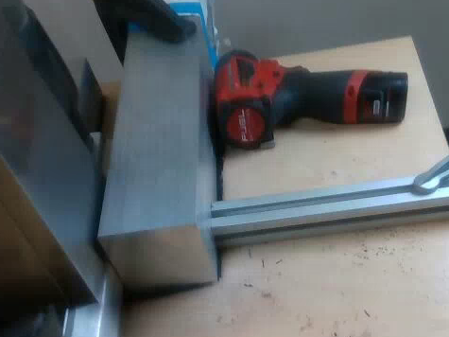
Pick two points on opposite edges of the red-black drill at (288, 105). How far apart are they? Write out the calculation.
Actual size ≈ 18.3 cm
Opposite edges: (215, 95), (399, 121)
Size in the image = sqrt((399 - 215)^2 + (121 - 95)^2) = 186 px
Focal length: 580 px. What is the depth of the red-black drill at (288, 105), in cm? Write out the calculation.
Depth = focal length * actual size / size in the image = 580 * 18.3 / 186 = 57.1 cm
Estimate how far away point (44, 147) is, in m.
0.39
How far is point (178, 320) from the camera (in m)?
0.47
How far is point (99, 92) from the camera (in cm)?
64.0
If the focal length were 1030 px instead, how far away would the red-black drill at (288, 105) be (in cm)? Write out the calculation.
Depth = focal length * actual size / size in the image = 1030 * 18.3 / 186 = 101.3 cm
